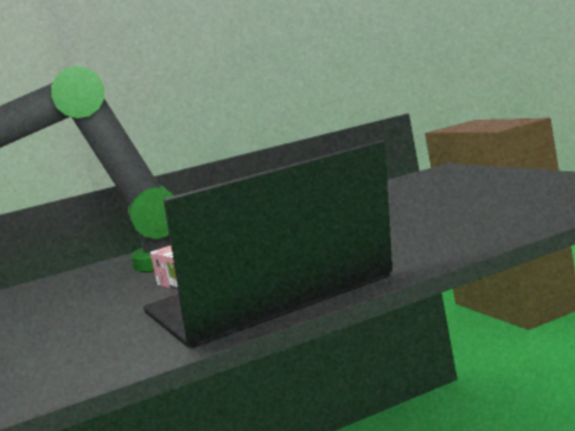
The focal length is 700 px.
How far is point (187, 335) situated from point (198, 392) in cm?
105.6

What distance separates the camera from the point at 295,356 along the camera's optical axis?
211.9cm

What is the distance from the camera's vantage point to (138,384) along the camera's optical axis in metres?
0.944

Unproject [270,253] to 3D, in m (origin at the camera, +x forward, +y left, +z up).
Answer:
(1.035, 0.025, -0.056)

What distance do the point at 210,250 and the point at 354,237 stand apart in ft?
0.796

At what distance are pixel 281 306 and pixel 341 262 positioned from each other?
0.118 meters

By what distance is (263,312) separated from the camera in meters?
1.060

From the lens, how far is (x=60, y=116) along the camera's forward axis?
1424 millimetres

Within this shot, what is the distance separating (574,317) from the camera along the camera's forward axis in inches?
105.13

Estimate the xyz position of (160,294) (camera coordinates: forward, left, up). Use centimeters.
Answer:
(131.9, 23.8, -14.7)

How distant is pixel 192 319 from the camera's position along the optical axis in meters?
1.002

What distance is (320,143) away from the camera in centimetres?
207.9

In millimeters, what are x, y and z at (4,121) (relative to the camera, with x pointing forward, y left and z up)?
(1391, 577, 190)

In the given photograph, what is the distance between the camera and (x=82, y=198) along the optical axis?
1.811 meters

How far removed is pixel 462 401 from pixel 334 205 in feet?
4.545

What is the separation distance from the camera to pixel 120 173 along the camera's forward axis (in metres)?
1.462

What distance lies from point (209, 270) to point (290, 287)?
0.463 feet

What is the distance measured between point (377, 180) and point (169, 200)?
342 millimetres
